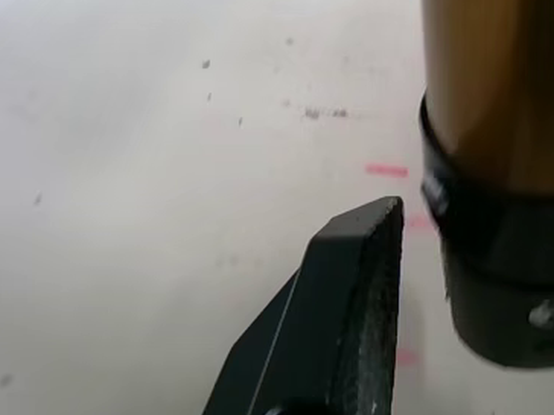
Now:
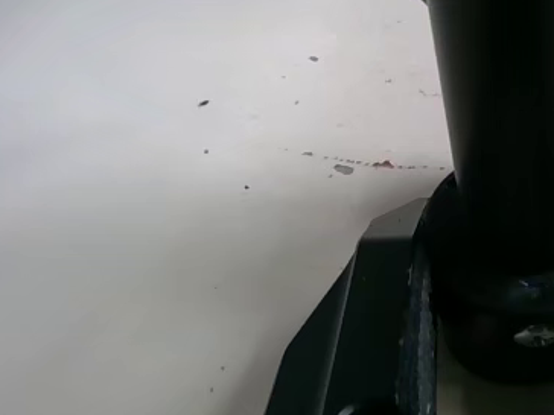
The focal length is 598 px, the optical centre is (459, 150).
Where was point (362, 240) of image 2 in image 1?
on the gripper
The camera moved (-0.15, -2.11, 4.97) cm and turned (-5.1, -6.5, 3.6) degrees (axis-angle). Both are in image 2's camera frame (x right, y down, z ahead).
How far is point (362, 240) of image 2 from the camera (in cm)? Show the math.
Same point in image 1: it moves with the camera, so can't triangulate
Estimated depth ≈ 7.6 cm
